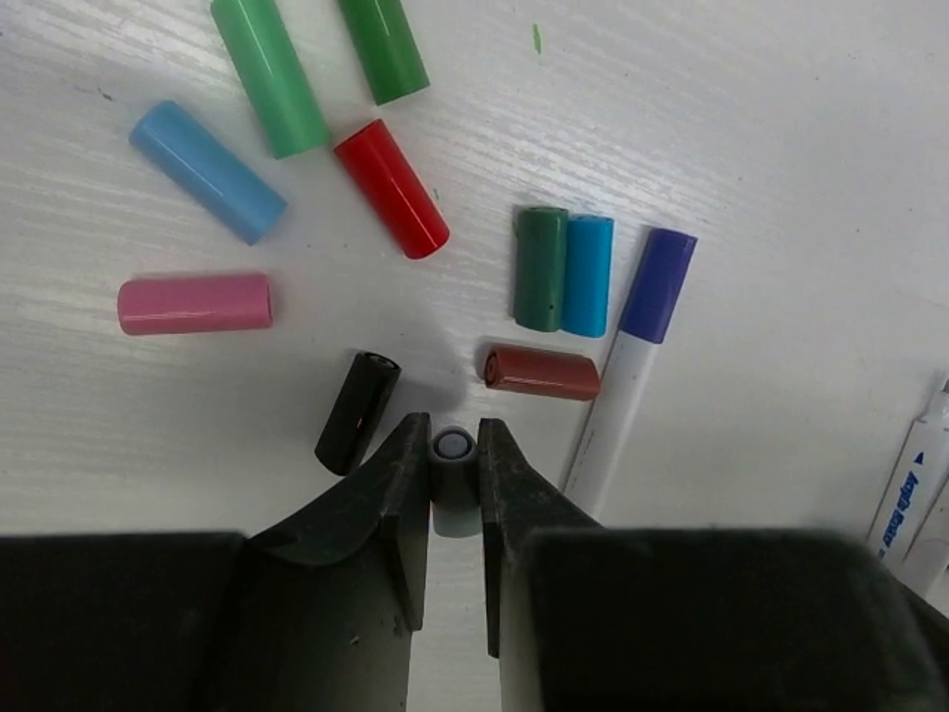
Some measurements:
Lateral shift needed to align the end effector with the blue cap at (668, 255)?
right 5.7 centimeters
Is the dark red cap at (371, 155) leftward or rightward of the gripper?
left
Please estimate how far the blue cap at (668, 255) lies ahead of the gripper tips along its pointing axis.
~3.8 centimeters
fingertips to the dark red cap at (371, 155), forward component along the gripper's pointing direction only?
~3.1 centimeters
